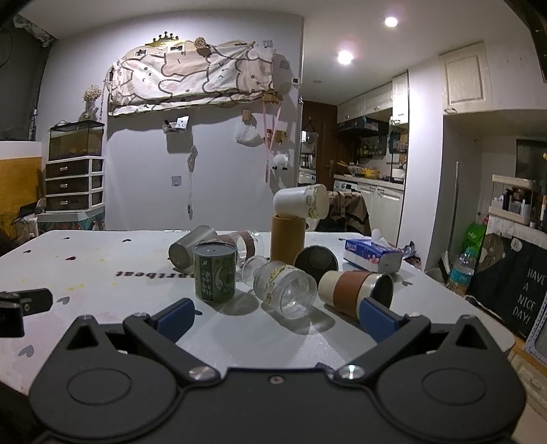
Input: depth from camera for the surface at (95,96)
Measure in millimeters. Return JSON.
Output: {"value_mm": 929}
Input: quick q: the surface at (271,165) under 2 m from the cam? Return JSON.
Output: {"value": true}
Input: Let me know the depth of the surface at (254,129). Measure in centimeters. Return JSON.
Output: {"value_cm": 122.7}
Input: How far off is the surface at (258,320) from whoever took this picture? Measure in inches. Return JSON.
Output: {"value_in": 13.5}
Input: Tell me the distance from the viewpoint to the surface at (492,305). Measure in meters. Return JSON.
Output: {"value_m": 1.036}
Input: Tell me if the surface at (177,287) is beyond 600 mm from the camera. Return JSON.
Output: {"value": false}
